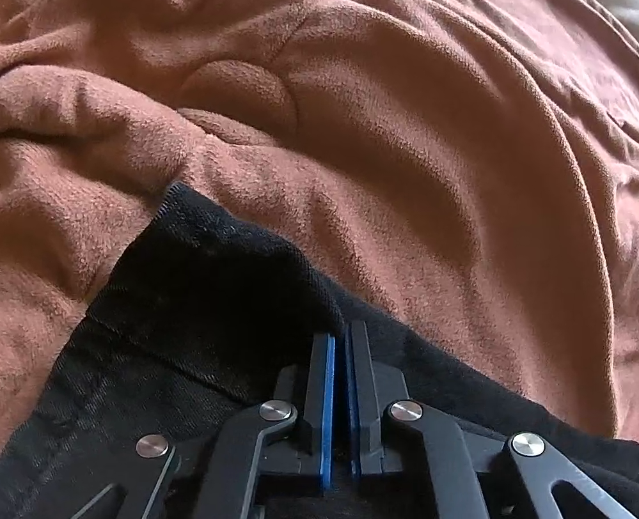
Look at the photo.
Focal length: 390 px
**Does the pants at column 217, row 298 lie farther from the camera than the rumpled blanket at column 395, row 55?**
No.

